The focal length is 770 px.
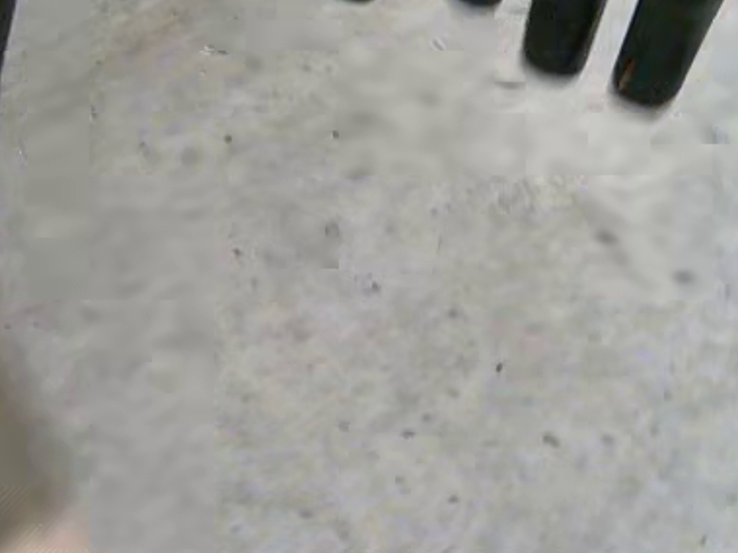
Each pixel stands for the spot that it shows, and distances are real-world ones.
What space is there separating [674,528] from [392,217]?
0.923 feet

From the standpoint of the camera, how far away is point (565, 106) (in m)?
0.559

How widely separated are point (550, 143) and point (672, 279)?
0.425 feet

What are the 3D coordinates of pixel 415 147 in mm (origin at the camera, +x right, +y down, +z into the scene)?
(32, -90, 532)

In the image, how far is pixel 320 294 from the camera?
1.652 ft

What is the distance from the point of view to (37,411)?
18.15 inches

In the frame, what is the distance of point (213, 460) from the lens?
0.475m

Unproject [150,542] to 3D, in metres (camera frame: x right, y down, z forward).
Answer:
(-0.133, 0.161, 0.462)

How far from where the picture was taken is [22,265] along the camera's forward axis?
47.2 centimetres

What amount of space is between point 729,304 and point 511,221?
0.558 ft

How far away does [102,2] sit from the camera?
0.507 m

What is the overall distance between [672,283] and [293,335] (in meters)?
0.271

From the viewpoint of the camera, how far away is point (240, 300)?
494 mm

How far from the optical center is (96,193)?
19.18 inches

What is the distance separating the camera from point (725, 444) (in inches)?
21.26

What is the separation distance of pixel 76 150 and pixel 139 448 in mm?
195

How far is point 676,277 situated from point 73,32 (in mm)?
450

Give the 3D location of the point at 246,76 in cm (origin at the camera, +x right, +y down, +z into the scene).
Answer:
(-8.4, -13.6, 51.7)
